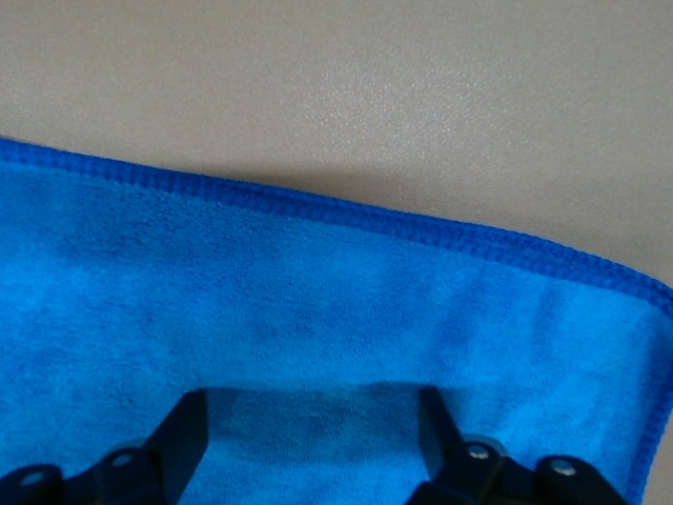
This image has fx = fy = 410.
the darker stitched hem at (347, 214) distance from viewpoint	13.2 centimetres
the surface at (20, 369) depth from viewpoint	13.8 centimetres
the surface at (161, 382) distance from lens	14.1 centimetres
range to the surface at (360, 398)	14.4 centimetres
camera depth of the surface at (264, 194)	13.0 centimetres
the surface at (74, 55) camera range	12.2 centimetres
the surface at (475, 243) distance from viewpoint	13.2 centimetres
